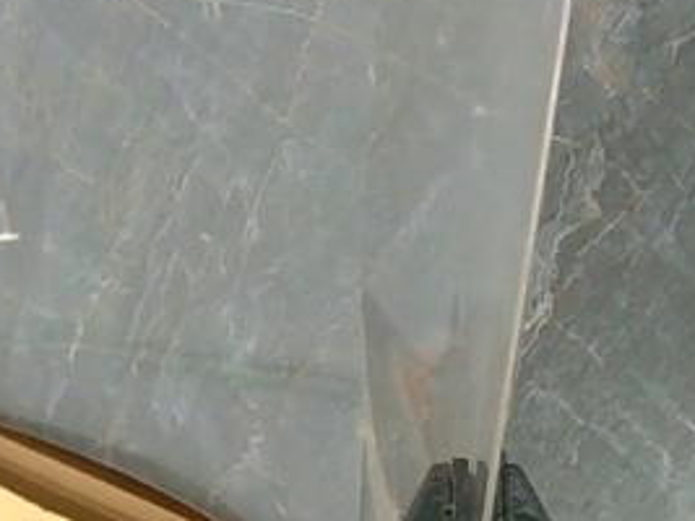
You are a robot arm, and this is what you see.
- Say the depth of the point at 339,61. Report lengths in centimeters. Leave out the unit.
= 23.7
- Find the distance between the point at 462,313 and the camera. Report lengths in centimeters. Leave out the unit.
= 22.3
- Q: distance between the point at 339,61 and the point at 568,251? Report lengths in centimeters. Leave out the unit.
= 6.5
